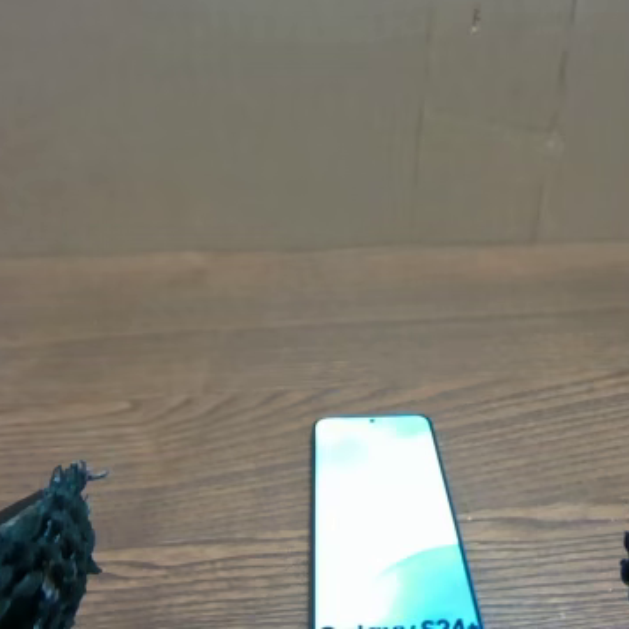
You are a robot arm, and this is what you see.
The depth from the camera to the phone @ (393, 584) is 26.4 centimetres.
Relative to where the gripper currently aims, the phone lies 1.2 centimetres right and 15.6 centimetres down.
